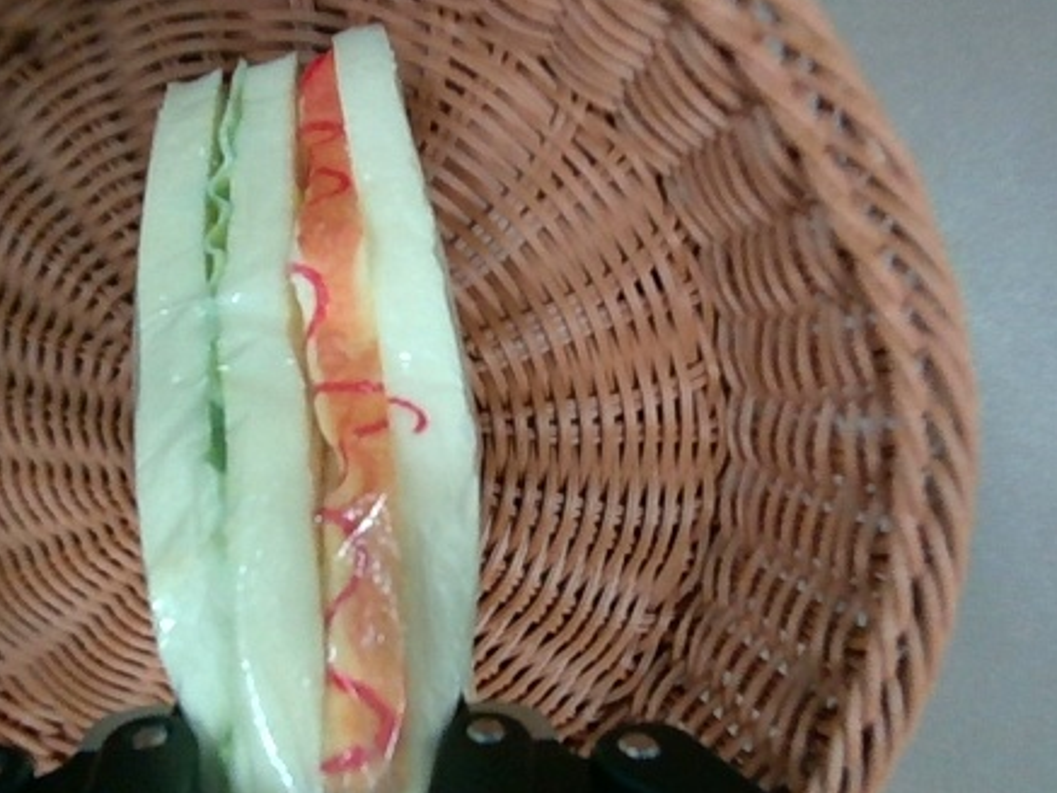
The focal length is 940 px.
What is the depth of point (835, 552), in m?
0.191
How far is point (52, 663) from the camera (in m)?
0.250
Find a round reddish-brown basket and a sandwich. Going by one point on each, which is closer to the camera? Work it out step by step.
Round reddish-brown basket: at (692, 320), depth ~ 21.6 cm
Sandwich: at (308, 441), depth ~ 13.6 cm
Depths: 13.6 < 21.6
Closer: sandwich
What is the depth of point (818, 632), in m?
0.193
